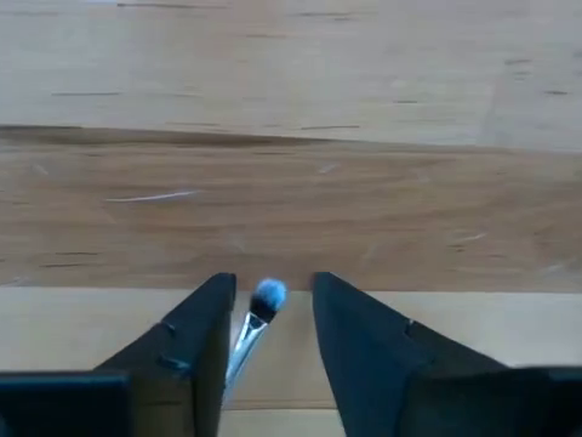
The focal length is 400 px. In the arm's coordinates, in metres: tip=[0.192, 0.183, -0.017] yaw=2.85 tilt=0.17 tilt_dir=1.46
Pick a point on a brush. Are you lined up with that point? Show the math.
Brush: pixel (269, 296)
Where the gripper would land: (278, 286)
Offset right in the picture ≈ -0.003 m
Offset up in the picture ≈ 0.001 m
Picture right, in the arm's axes = (cos(yaw), sin(yaw)) = (cos(2.85), sin(2.85)) = (-0.958, 0.287)
Picture up, in the arm's axes = (-sin(yaw), cos(yaw)) = (-0.287, -0.958)
Move = offset right × picture right + offset up × picture up = -0.003 × (-0.958, 0.287) + 0.001 × (-0.287, -0.958) = (0.003, -0.002) m
Target = tip + move = (0.192, 0.183) + (0.003, -0.002) = (0.195, 0.181) m
Length of the move = √(0.003² + (-0.002)²) = 0.004 m
Lined up (within 0.02 m)? 0.004 < 0.02, so yes
